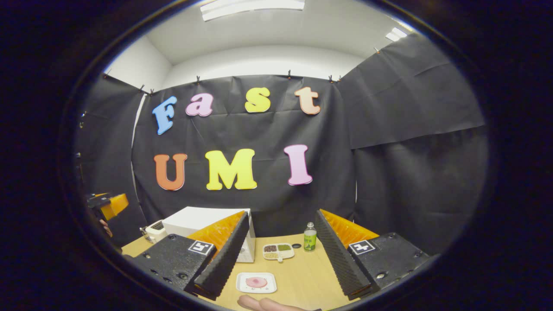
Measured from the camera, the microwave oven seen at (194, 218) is 59 centimetres away.
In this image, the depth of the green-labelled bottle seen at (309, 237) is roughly 56 centimetres.
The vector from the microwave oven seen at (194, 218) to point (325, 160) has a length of 94 centimetres.
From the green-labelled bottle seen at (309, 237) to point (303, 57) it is 180 centimetres.
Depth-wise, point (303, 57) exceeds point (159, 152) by 30 centimetres.
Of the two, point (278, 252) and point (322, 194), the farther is point (322, 194).
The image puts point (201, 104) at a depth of 91 centimetres.
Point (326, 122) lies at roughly 95 centimetres from the camera.
